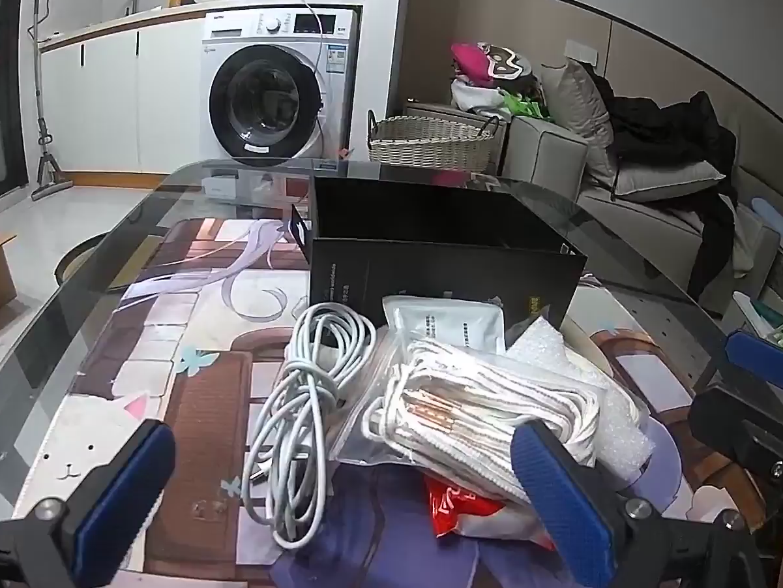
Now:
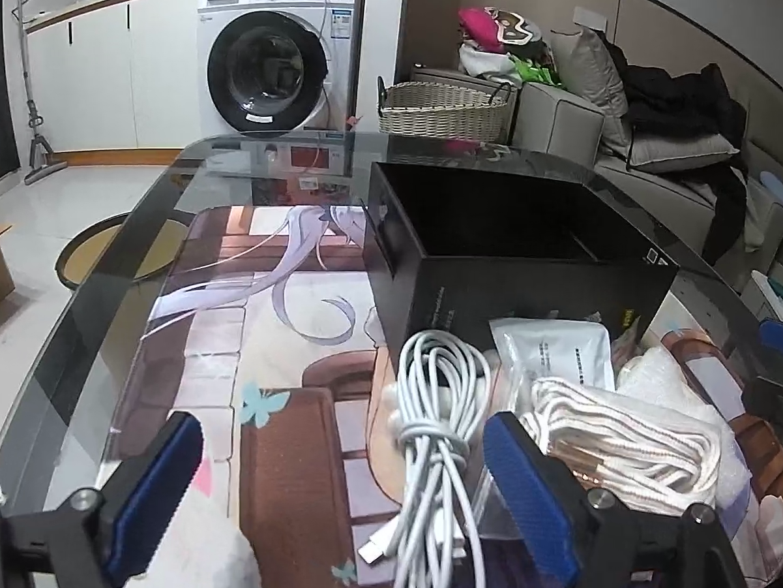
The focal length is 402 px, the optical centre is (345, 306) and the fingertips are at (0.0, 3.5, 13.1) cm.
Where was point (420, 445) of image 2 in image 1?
[291, 377]
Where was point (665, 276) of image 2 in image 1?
[573, 266]
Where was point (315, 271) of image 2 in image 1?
[263, 269]
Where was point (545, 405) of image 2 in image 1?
[412, 358]
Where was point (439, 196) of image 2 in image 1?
[356, 198]
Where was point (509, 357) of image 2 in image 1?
[395, 325]
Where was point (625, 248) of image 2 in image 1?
[543, 248]
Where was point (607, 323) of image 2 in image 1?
[505, 306]
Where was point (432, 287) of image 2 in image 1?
[327, 265]
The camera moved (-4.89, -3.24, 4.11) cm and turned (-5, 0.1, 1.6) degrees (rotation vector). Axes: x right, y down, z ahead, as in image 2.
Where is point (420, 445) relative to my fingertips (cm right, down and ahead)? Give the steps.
Match in image 1: (291, 377)
Lens distortion: small
Corrected for the turn = (291, 377) rotated by (5, -0.1, -1.6) degrees = (292, 343)
Shift in x = 292 - 420 = -128 px
Pixels from centre = 292 - 345 = -53 px
Depth = (focal length * move right - pixels from centre * move ahead) / shift = (402 * (-4.89) - (-53) * 4.11) / (-128) = (-1965.78 - (-217.83)) / (-128) = -1747.95 / (-128) = 13.7 cm
Right of the camera: about 2.7 cm
Down from the camera: about 5.0 cm
From the fingertips = (right, down, depth) - fingertips = (2.7, 5.0, 13.7) - (0.0, 3.5, 13.1) = (2.7, 1.5, 0.6) cm
Would closing now pinch that exact spot? maybe
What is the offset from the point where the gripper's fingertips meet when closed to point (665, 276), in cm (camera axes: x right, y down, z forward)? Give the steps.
Match in image 1: (573, 266)
Lens distortion: too large to triangulate
Depth by eye: about 18.6 cm
Right of the camera: about 19.5 cm
Down from the camera: about -1.8 cm
From the fingertips = (right, down, depth) - fingertips = (19.5, -1.8, 18.6) - (0.0, 3.5, 13.1) = (19.5, -5.3, 5.5) cm
Would closing now pinch that exact spot? no
